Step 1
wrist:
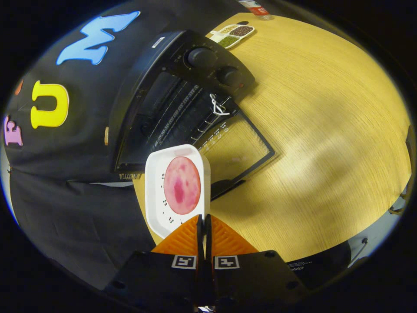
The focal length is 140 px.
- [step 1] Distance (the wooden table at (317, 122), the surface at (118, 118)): 33.7 cm.
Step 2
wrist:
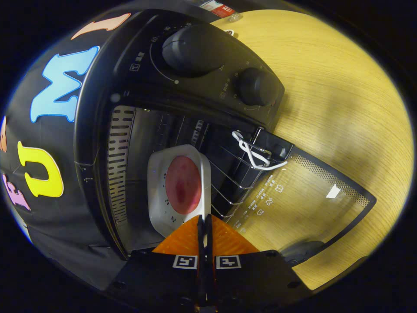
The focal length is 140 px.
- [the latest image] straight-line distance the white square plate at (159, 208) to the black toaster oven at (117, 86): 20.6 cm.
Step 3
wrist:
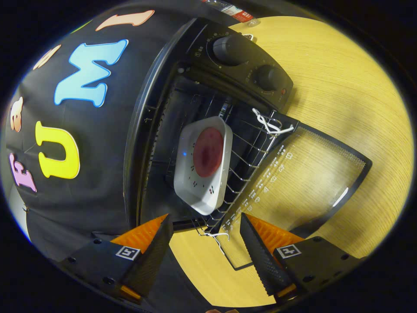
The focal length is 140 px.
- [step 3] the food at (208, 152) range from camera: 22.2 cm.
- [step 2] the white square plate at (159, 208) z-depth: 20.2 cm.
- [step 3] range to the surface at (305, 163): 15.5 cm.
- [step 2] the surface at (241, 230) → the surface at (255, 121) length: 17.7 cm.
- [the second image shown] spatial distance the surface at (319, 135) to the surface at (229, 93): 11.1 cm.
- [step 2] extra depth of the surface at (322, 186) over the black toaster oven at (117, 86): 5.1 cm.
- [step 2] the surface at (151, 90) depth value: 6.6 cm.
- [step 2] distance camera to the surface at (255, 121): 12.5 cm.
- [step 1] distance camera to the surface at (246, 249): 7.5 cm.
